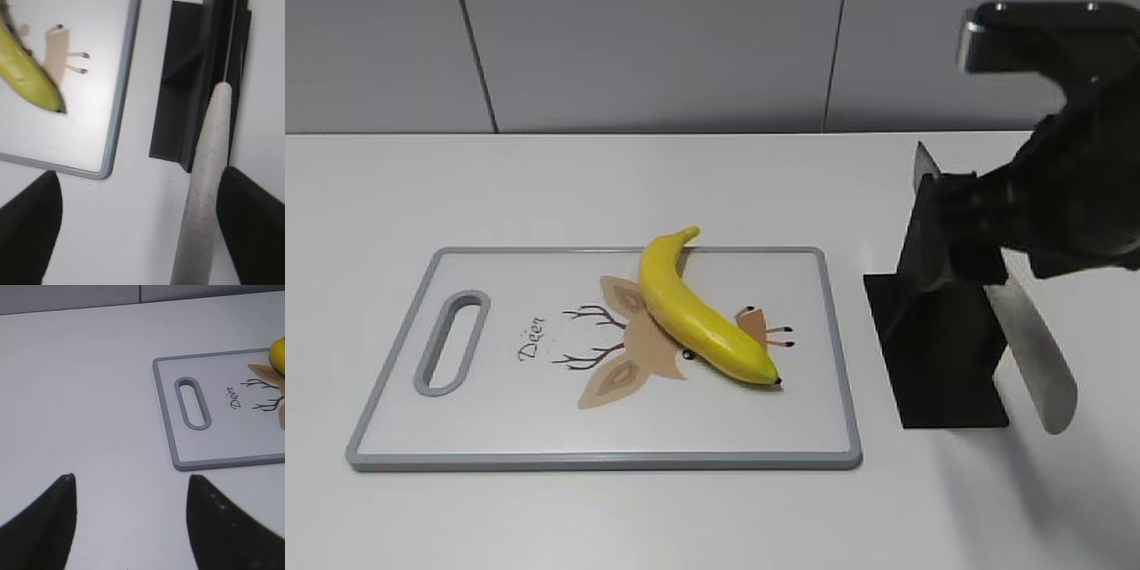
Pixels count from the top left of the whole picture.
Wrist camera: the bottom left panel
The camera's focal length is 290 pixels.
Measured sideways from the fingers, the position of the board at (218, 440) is 124mm right.
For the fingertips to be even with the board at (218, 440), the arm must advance 265mm.
